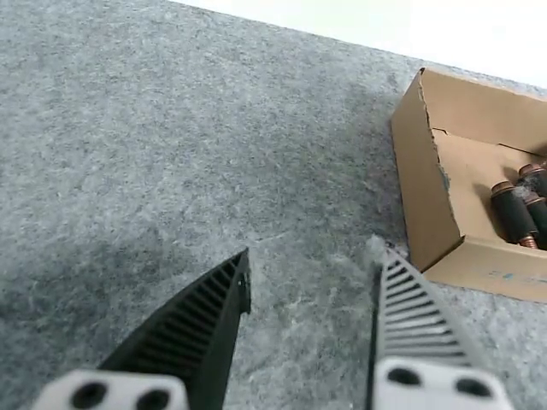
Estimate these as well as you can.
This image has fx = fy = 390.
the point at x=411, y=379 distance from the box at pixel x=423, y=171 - 194 mm.
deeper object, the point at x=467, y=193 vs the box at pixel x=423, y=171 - The point at x=467, y=193.
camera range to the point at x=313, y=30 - 376 mm.
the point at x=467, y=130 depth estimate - 325 mm.
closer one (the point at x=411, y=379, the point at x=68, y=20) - The point at x=411, y=379.
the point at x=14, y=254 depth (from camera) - 193 mm.
